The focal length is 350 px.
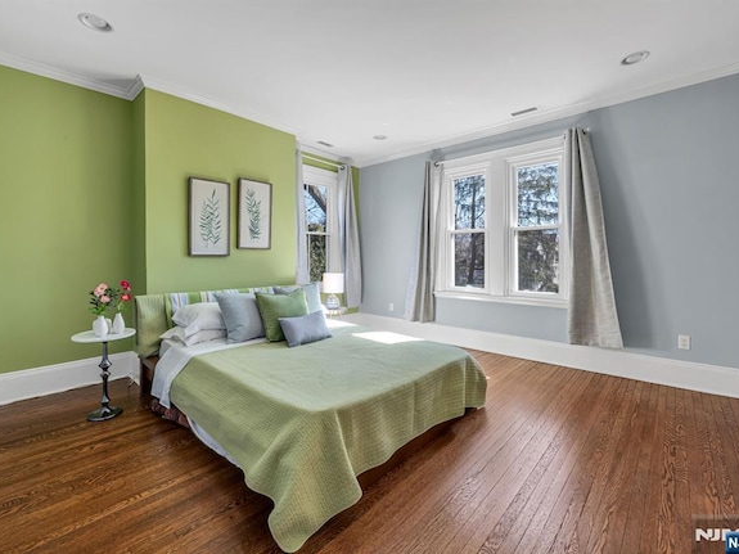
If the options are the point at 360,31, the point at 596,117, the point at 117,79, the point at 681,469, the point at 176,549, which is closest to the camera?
the point at 176,549

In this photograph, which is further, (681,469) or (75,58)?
(75,58)

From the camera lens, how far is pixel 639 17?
232cm

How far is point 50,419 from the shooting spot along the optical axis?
2.50 metres

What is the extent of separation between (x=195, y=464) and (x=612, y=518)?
7.10 ft

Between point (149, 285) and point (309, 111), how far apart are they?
238cm

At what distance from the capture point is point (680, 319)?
10.7ft

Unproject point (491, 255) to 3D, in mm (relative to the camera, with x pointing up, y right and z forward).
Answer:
(276, 1527, 4397)

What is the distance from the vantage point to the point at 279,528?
138cm

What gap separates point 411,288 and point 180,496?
3.75 meters

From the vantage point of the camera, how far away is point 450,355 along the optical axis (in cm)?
261

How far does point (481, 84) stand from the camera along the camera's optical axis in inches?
125

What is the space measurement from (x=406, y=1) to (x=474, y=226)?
2907 millimetres

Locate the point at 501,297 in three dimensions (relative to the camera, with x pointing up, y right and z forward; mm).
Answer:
(-251, 1625, 4317)

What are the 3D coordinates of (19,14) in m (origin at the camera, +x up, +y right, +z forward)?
(1.72, -2.29, 2.23)

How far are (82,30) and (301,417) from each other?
3011mm

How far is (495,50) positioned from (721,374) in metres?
3.32

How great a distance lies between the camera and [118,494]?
173 centimetres

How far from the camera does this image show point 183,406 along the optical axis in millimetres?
2276

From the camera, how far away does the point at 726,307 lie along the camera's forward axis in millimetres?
3056

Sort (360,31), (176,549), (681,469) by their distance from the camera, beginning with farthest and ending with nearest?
(360,31)
(681,469)
(176,549)

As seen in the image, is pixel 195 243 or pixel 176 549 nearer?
pixel 176 549

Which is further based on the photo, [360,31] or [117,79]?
[117,79]
